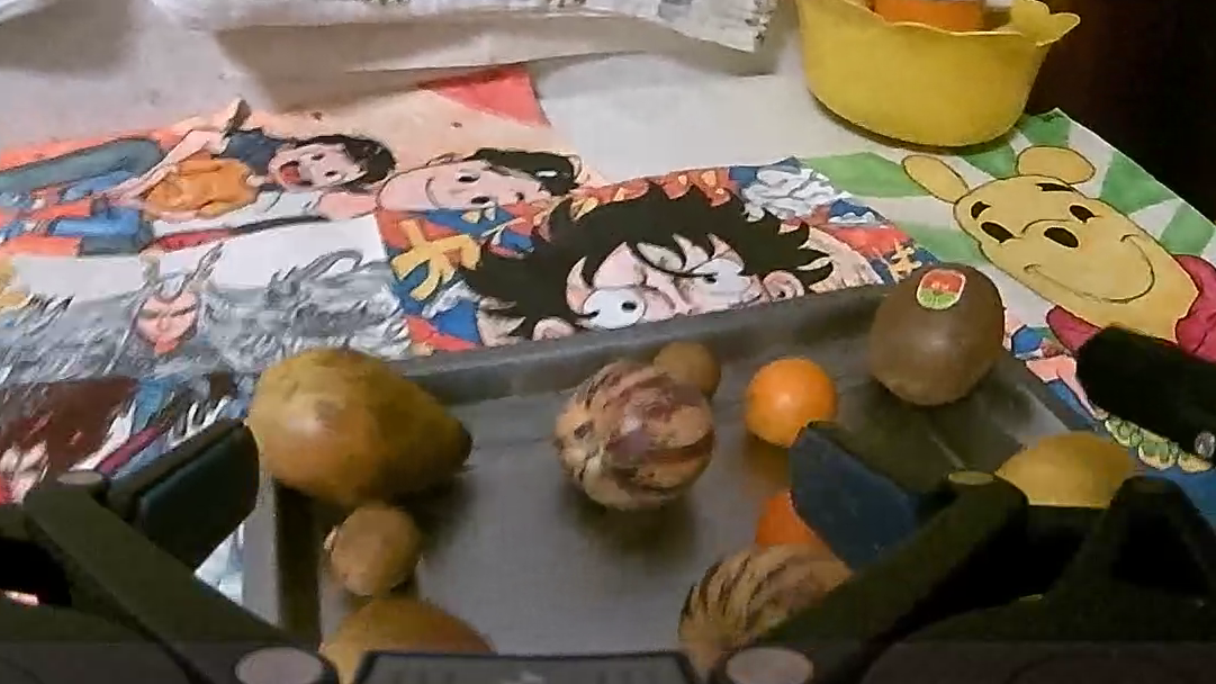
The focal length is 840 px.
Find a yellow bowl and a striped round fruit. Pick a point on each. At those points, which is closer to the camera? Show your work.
Yellow bowl: at (922, 77), depth ≈ 47.5 cm
Striped round fruit: at (636, 448), depth ≈ 24.5 cm
Compare the depths: 24.5 < 47.5
Closer to the camera: striped round fruit
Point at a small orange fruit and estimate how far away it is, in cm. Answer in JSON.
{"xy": [790, 403], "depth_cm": 28.1}
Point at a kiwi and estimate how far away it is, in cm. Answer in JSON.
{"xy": [936, 335], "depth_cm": 28.6}
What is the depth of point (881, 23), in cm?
46.3
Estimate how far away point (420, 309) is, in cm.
36.9
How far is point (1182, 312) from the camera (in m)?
0.352
